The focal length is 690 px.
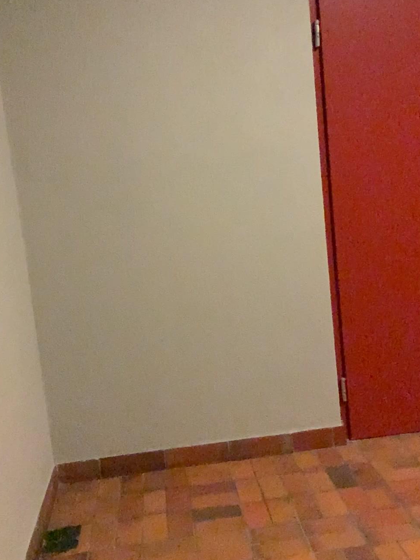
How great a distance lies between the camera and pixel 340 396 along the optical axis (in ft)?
10.9

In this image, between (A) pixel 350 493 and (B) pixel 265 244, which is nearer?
(A) pixel 350 493

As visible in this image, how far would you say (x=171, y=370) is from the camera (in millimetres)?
3200

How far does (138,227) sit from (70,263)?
0.34 metres

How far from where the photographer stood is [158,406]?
10.6ft

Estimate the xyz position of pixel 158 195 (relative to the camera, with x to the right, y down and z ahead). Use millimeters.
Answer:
(-230, -378, 3052)

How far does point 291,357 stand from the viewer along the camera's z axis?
10.6ft

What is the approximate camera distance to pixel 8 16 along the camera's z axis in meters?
2.86

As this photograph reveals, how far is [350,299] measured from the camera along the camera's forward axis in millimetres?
3250

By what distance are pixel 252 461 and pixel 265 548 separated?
705 millimetres

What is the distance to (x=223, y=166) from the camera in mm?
3051

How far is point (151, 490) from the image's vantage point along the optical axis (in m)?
3.03

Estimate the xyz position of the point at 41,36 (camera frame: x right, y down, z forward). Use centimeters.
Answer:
(-72, -104, 289)

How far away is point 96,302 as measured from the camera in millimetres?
3111

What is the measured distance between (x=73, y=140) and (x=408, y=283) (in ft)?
5.49

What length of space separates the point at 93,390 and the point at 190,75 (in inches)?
58.3

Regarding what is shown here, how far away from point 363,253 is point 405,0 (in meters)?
1.15

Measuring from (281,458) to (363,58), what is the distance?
1.85 metres

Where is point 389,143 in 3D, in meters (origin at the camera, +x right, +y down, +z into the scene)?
(0.82, -0.63, 3.14)

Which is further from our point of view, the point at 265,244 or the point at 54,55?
the point at 265,244
